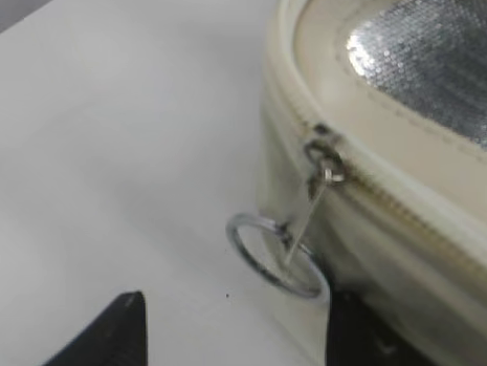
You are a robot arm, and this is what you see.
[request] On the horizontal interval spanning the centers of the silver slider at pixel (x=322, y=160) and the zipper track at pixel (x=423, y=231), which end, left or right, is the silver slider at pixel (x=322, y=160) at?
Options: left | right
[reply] left
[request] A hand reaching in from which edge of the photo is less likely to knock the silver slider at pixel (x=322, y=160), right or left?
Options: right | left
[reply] left
